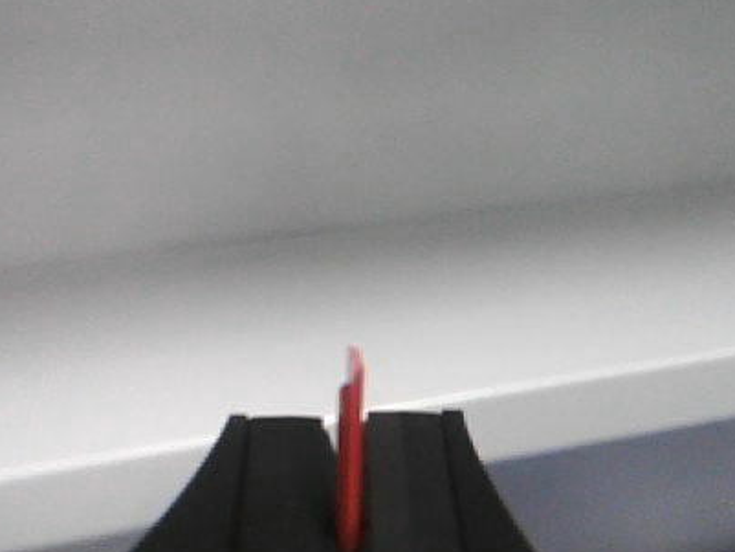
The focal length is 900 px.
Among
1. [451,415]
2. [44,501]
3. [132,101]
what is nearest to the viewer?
[451,415]

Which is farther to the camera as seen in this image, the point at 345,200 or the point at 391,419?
the point at 345,200

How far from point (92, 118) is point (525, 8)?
0.28 meters

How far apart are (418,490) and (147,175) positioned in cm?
46.8

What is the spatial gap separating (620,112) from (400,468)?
55.9 centimetres

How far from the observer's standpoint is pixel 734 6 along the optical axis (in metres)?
0.63

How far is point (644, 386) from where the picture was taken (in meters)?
0.24

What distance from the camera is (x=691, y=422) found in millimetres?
248

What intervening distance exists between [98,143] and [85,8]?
77 mm

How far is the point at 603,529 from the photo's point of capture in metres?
0.65

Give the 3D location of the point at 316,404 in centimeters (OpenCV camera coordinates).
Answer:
(-1.3, 3.3, 23.4)

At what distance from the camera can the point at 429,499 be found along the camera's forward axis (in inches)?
3.70

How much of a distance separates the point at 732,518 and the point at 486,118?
13.88 inches

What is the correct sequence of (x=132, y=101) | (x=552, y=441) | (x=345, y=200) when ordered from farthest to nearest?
(x=345, y=200)
(x=132, y=101)
(x=552, y=441)

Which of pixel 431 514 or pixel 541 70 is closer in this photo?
pixel 431 514

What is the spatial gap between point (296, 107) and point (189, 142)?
0.07 meters

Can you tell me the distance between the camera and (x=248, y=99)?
1.787ft

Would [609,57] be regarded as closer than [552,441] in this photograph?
No

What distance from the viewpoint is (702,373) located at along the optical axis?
0.25 m

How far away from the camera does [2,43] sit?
1.643ft

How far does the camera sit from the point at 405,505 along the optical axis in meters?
0.09

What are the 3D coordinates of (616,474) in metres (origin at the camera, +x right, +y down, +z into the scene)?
(0.176, 0.140, 0.650)

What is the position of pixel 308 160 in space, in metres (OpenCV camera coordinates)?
(-0.037, -0.072, 0.561)
